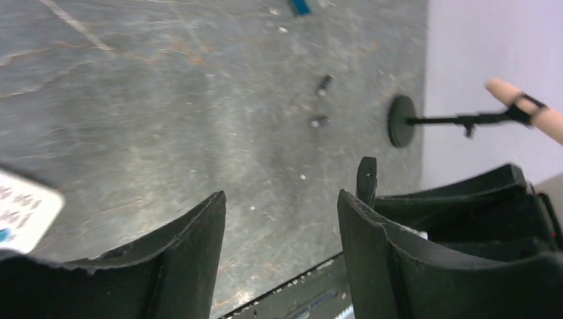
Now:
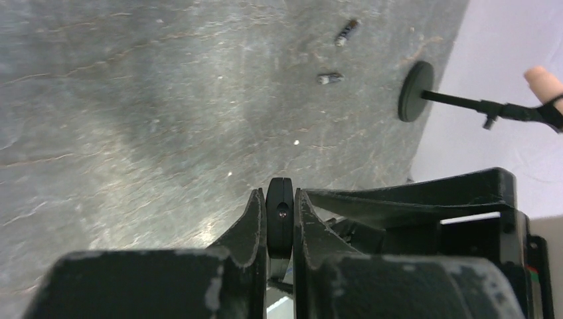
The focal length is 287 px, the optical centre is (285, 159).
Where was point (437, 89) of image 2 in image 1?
[421, 114]
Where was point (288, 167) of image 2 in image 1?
[300, 199]
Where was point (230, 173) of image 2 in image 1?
[252, 208]
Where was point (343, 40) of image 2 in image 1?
[323, 92]
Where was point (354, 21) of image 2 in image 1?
[328, 77]
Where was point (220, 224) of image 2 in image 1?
[251, 254]
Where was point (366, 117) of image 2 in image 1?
[361, 149]
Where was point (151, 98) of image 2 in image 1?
[189, 155]
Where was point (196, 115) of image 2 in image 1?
[220, 164]
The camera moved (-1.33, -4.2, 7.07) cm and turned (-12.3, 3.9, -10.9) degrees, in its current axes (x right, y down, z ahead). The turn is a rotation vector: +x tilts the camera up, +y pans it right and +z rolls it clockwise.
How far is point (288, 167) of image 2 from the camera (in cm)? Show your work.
Match in image 1: (300, 199)
Lens distortion: small
With the camera's turn undone = (300, 199) rotated by (12.3, -3.9, 10.9) degrees = (279, 138)
Shift in y = 138 − 167 = -29 px
Pixels from centre = 138 − 159 = -21 px
Depth = (focal length × move down − pixels from centre × move ahead) / shift = (287 × (-4.2) − (-21) × 7.07) / (-29) = (-1205.4 − (-148.47)) / (-29) = -1056.93 / (-29) = 36.4 cm
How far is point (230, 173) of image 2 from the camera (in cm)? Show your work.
Match in image 1: (252, 208)
Lens distortion: small
With the camera's turn undone = (252, 208) rotated by (12.3, -3.9, 10.9) degrees = (230, 137)
Shift in y = 137 − 173 = -36 px
Pixels from centre = 137 − 159 = -22 px
Depth = (focal length × move down − pixels from centre × move ahead) / shift = (287 × (-4.2) − (-22) × 7.07) / (-36) = (-1205.4 − (-155.54)) / (-36) = -1049.86 / (-36) = 29.2 cm
